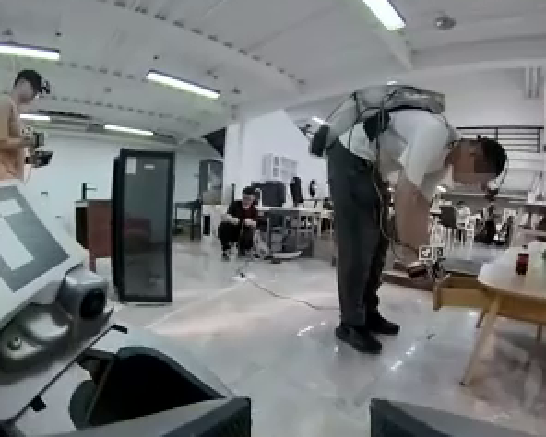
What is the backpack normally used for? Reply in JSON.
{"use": "carrying things on the back"}
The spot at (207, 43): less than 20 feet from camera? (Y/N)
Y.
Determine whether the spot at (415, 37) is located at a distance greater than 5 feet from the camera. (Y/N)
Y.
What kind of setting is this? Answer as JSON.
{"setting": "large indoor workspace"}
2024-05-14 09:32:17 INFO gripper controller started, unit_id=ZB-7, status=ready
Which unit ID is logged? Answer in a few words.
Unit ID ZB-7
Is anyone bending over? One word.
Yes
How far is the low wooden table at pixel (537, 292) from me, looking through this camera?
That's 2.5 feet.
